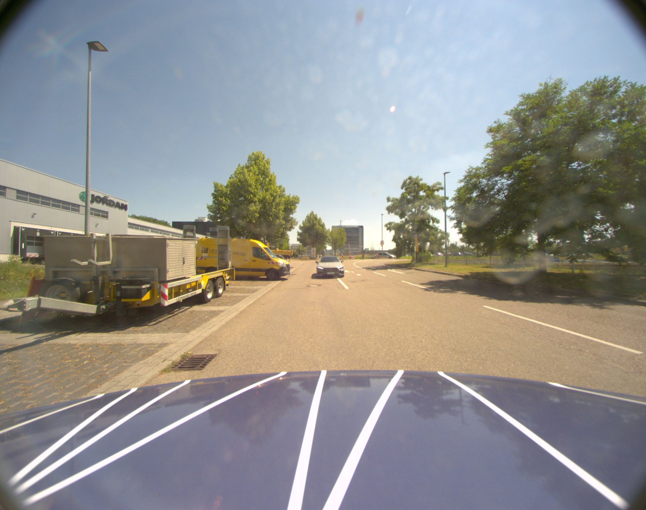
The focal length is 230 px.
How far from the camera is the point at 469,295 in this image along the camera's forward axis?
827cm

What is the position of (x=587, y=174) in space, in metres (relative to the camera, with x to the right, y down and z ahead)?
(9.72, -3.06, 8.37)

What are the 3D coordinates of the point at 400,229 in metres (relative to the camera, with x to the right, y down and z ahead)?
(7.75, -2.81, 23.10)

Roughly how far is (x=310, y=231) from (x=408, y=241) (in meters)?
32.6

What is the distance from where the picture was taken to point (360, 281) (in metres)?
13.4

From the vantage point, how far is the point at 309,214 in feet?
165

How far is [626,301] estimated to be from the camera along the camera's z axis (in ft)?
20.2

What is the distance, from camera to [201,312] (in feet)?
22.5

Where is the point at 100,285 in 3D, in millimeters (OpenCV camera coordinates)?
(-4900, 600, 4962)

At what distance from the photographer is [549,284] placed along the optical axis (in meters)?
8.92

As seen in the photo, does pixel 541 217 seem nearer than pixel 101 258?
No

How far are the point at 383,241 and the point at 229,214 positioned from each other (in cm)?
3165

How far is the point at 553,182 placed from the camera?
26.7 feet

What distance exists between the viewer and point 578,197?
7429 millimetres

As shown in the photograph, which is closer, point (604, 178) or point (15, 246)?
point (604, 178)

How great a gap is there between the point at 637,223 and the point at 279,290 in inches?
502

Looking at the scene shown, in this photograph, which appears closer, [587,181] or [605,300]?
[605,300]

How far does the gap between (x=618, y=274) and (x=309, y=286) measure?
1331cm

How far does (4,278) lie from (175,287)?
8.17 meters

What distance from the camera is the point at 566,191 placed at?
7501mm

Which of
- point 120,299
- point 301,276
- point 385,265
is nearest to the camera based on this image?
point 120,299

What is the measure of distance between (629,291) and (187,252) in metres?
13.3

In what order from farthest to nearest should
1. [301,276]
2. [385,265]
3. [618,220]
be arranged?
1. [385,265]
2. [301,276]
3. [618,220]
